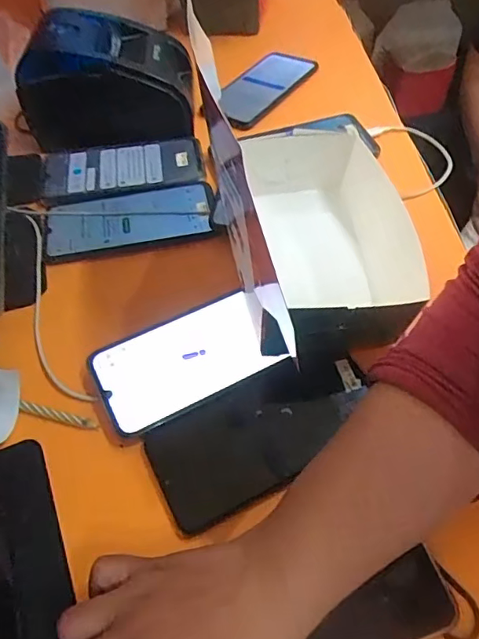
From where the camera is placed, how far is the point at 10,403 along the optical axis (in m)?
0.374

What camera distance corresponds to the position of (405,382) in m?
0.287

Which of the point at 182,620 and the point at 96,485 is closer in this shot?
the point at 182,620

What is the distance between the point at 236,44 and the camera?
72.5cm

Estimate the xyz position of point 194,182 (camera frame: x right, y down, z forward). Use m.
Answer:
(-0.046, -0.139, 0.516)

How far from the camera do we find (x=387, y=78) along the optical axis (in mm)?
1428

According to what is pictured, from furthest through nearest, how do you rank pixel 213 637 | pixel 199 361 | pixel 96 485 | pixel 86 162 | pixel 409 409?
1. pixel 86 162
2. pixel 199 361
3. pixel 96 485
4. pixel 409 409
5. pixel 213 637

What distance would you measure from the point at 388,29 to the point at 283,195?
47.32 inches

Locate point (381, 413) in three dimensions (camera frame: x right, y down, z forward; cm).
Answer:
(8.1, 5.4, 29.2)

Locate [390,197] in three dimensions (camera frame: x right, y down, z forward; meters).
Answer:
(0.133, -0.108, 0.450)

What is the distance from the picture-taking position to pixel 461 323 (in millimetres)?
285

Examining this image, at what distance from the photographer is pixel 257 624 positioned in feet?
0.803

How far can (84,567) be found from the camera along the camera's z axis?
1.085ft

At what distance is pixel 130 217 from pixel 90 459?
233 mm

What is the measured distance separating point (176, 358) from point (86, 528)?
0.439 feet

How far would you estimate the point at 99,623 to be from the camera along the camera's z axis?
0.833 feet

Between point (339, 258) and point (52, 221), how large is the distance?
27.4cm

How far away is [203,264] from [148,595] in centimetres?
29.1

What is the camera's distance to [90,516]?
0.346 m

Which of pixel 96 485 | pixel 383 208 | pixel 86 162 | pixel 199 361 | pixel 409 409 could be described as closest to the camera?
pixel 409 409

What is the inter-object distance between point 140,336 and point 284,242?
162mm

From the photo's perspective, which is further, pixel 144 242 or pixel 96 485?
pixel 144 242
